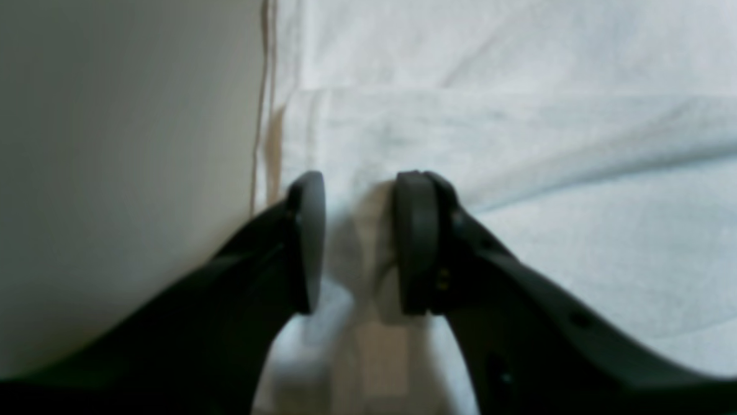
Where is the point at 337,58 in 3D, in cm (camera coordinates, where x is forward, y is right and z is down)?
(15.0, -1.4, -6.6)

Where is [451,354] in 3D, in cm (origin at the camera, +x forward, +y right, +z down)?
(12.3, 3.0, 5.4)

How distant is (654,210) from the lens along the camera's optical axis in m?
0.127

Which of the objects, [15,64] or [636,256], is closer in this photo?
[636,256]

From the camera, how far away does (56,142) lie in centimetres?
16.2

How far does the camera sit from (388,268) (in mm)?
126

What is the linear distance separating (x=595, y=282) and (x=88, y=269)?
0.209 meters

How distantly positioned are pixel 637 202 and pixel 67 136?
252 millimetres

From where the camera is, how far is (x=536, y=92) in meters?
0.140

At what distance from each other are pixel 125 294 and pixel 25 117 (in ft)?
0.378

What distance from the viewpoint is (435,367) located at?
12.4 cm

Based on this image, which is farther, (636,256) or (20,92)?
(20,92)

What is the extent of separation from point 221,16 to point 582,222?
0.177 metres

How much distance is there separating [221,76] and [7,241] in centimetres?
13.3

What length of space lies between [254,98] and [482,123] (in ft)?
0.313

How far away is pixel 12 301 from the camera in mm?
152

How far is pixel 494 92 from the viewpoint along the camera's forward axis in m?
0.141

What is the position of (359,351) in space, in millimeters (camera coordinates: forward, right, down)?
(130, -4, 56)

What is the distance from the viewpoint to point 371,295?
0.129m

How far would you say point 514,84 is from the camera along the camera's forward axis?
0.143 m

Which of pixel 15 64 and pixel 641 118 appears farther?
pixel 15 64
